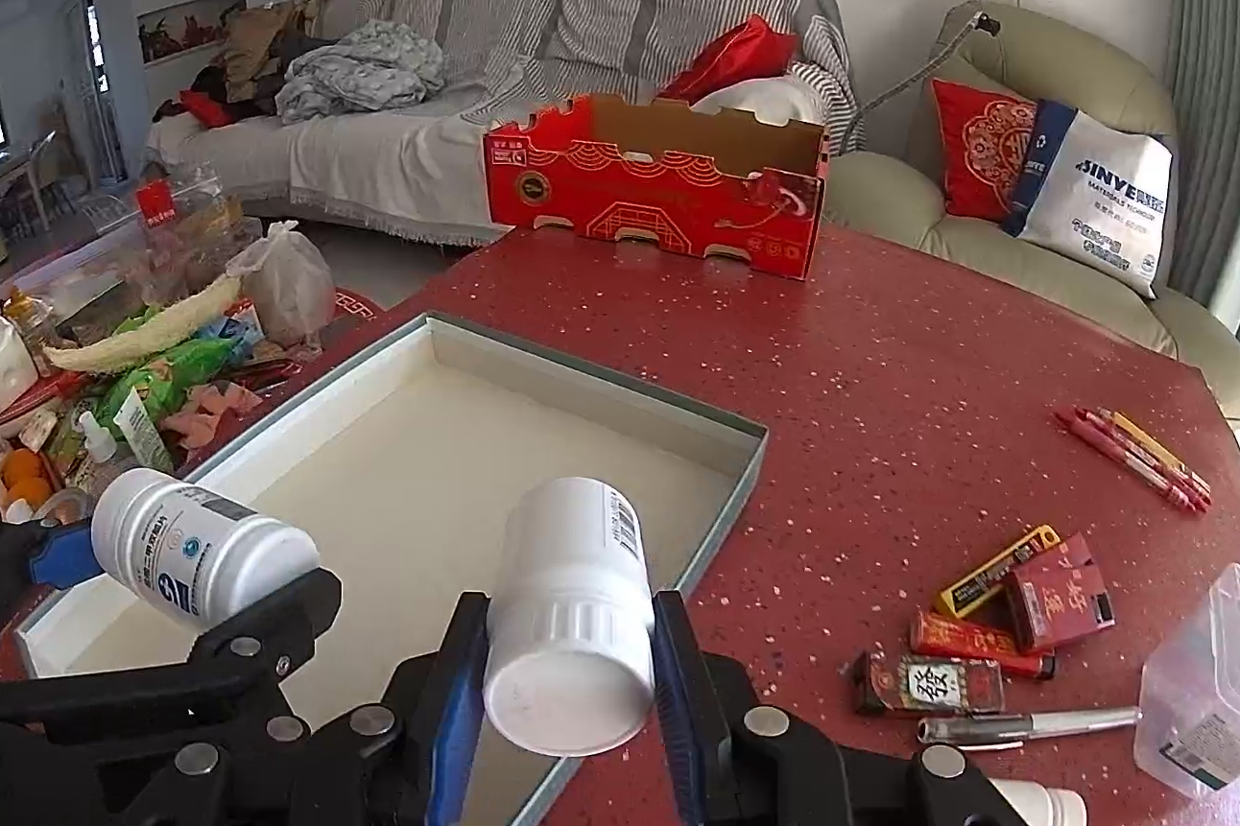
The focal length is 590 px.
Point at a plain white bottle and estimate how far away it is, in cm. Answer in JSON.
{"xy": [567, 669], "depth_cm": 9.2}
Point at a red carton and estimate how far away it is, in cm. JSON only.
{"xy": [669, 175], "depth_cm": 42.4}
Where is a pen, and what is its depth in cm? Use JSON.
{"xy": [999, 729], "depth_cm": 16.5}
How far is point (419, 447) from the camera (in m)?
0.296
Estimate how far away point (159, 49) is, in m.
2.713
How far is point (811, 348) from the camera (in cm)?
36.3
